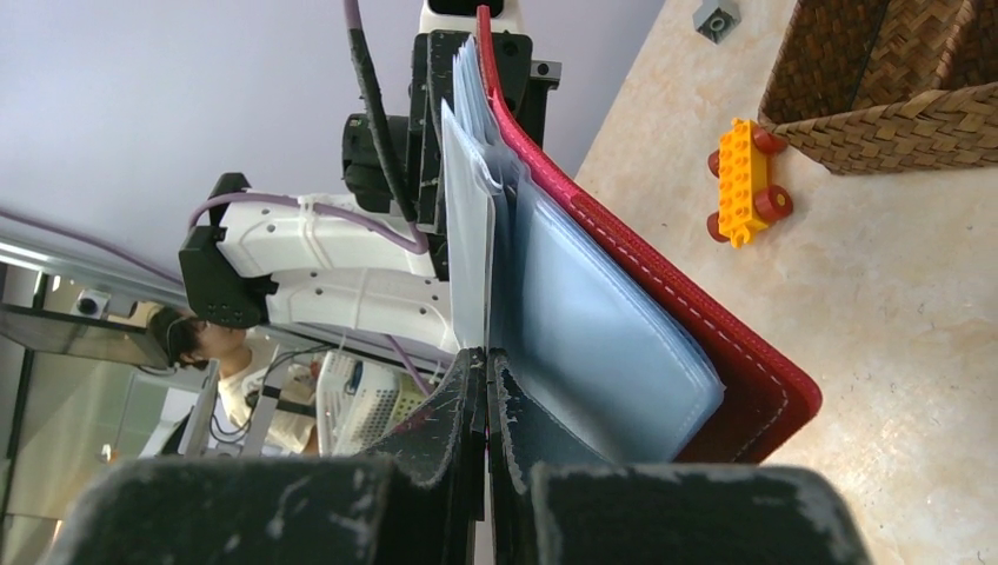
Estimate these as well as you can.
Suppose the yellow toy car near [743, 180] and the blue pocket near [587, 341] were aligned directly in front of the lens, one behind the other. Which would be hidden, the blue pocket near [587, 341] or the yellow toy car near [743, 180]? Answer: the yellow toy car
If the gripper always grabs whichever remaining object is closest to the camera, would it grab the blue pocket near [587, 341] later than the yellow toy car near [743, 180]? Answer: no
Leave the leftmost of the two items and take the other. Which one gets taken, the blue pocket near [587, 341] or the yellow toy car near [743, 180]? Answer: the yellow toy car
